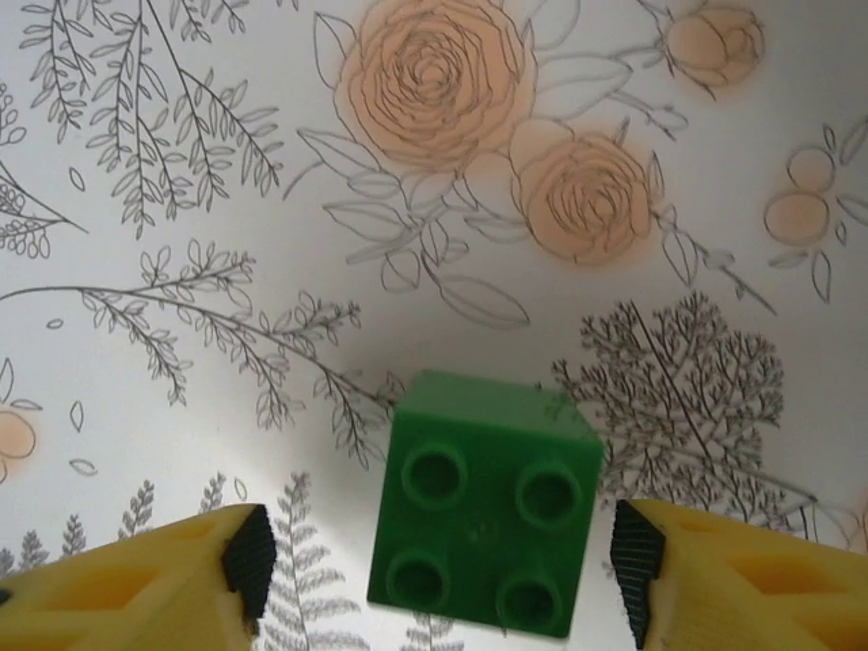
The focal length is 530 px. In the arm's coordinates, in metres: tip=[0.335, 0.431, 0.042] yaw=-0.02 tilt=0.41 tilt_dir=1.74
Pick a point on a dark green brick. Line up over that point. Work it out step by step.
Dark green brick: at (492, 467)
Where the gripper would land: (444, 526)
Offset right in the image ≈ 0.009 m
Offset up in the image ≈ 0.015 m
Image right, in the arm's axes = (cos(yaw), sin(yaw)) = (cos(-0.02), sin(-0.02)) = (1.000, -0.020)
Image up, in the arm's axes = (-sin(yaw), cos(yaw)) = (0.020, 1.000)
Move = offset right × image right + offset up × image up = 0.009 × (1.000, -0.020) + 0.015 × (0.020, 1.000) = (0.009, 0.015) m
Goal = tip + move = (0.335, 0.431) + (0.009, 0.015) = (0.344, 0.446) m
Distance to move = √(0.009² + 0.015²) = 0.017 m
Already lined up (within 0.02 m)? 0.017 < 0.02, so yes
